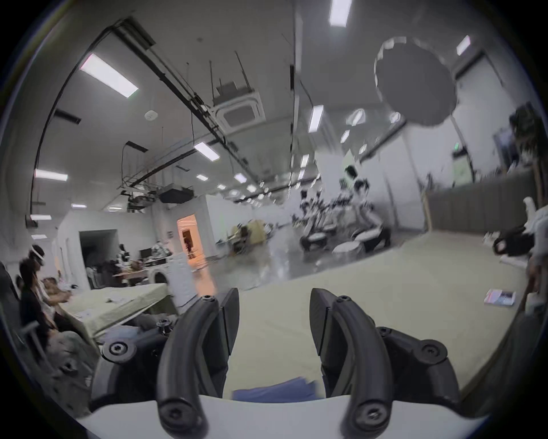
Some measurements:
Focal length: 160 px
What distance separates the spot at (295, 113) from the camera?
Around 4.713 metres.

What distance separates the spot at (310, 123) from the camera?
Around 4.208 metres.

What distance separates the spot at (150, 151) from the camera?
Around 5.188 metres.

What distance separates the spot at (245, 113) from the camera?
Around 2.918 metres.

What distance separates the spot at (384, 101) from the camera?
Around 5.368 metres.

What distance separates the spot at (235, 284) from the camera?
Around 3.008 metres.

